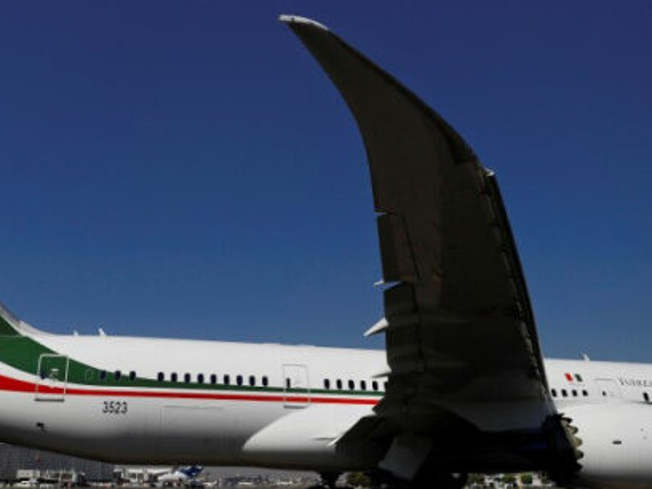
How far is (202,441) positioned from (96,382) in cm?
215

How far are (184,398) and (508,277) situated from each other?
22.6 feet

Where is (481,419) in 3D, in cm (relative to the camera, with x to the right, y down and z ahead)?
(241, 271, 1070)

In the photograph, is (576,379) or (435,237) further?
(576,379)

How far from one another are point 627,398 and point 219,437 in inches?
346

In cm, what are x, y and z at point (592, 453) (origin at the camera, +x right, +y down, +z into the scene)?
(369, 289, 961)

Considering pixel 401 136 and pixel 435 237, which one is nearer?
pixel 401 136

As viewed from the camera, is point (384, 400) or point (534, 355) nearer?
point (534, 355)

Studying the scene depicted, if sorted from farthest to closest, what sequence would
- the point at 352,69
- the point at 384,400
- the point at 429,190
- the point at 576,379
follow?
the point at 576,379
the point at 384,400
the point at 429,190
the point at 352,69

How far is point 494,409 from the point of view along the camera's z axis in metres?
10.6

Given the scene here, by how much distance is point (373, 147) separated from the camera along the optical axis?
20.1 ft

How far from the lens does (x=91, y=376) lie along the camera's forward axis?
475 inches

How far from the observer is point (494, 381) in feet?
33.6

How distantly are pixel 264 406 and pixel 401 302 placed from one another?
504 cm

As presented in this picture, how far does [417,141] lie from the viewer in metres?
6.07

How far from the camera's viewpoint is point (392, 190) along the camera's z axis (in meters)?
6.69

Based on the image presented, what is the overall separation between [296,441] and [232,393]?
146cm

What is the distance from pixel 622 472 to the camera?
9469 mm

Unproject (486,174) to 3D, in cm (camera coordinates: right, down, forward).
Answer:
(151, -66, 647)

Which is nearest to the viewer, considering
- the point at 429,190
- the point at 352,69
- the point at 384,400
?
the point at 352,69

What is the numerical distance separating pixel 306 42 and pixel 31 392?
9189mm

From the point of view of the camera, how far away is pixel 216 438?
1232 cm

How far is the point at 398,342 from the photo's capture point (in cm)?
972
